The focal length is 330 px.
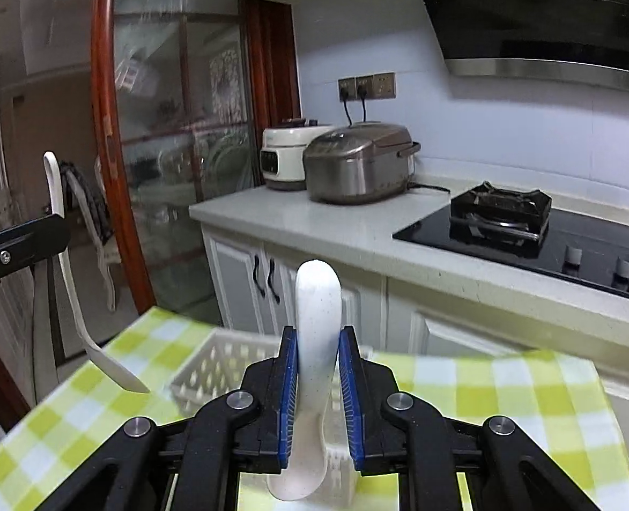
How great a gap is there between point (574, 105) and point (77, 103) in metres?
5.663

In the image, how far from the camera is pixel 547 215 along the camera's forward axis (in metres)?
0.614

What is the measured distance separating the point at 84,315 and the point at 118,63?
191.6 cm

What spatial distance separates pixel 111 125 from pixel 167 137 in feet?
0.810

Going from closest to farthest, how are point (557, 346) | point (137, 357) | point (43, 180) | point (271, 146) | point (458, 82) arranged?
point (557, 346) → point (137, 357) → point (458, 82) → point (271, 146) → point (43, 180)

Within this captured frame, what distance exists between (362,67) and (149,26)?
84.6 centimetres

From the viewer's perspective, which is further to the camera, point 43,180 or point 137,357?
point 43,180

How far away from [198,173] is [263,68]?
0.553 metres

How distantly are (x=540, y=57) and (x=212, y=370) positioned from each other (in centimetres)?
95.8

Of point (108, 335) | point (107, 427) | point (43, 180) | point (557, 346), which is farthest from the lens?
point (43, 180)

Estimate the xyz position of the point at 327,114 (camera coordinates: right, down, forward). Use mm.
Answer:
(54, -588, 1296)

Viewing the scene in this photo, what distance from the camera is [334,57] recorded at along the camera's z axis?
1.164 metres

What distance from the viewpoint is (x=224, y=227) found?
981mm

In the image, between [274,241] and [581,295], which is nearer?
[581,295]

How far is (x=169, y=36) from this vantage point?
100.4cm

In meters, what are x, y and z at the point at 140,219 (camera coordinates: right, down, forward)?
(-0.656, -0.136, 1.123)

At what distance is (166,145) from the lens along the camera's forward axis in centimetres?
114.1

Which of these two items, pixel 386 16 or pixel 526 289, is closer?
pixel 526 289

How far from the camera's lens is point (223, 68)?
1230mm

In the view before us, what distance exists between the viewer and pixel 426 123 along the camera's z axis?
1015 millimetres

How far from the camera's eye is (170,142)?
3.773 feet

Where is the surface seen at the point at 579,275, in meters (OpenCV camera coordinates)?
(0.419, 0.031, 0.400)

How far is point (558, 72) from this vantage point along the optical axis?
1.923 feet
